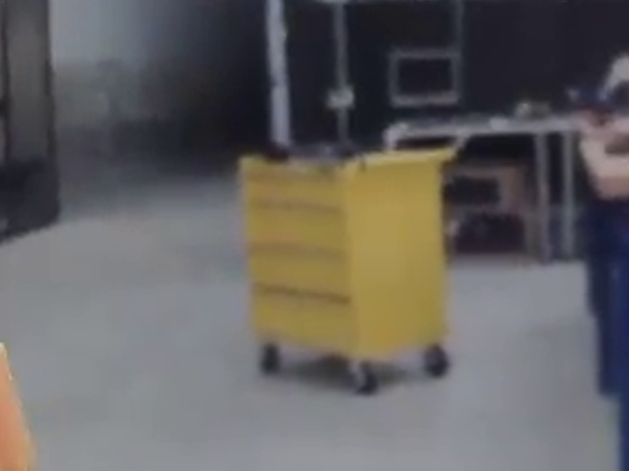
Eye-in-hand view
How far does the camera sit from the point at (201, 287)?
A) 11.23 metres
B) 18.00 metres
C) 7.01 metres
D) 4.37 metres
Answer:
C
dist the point at (375, 55) to the point at (305, 59)?
A) 0.28 metres
B) 0.42 metres
C) 0.64 metres
Answer:
C
How far does the point at (429, 98) lie from the point of view of this shot?
A) 5.70 metres
B) 8.04 metres
Answer:
B
How far back from the lens is the point at (145, 80)?
A) 5.00 metres
B) 9.66 metres
Answer:
B
From the camera's point of view, which is nearer: the point at (375, 55) or the point at (104, 379)?
A) the point at (104, 379)
B) the point at (375, 55)
Answer:
A
Distance between the point at (429, 98) and the point at (201, 287) please
A) 13.20 metres
B) 3.87 metres
C) 2.10 metres
D) 7.15 metres
Answer:
C
the depth at the point at (183, 372)?
A) 20.31 metres
B) 40.30 metres
C) 5.16 metres
D) 10.23 metres
Answer:
C
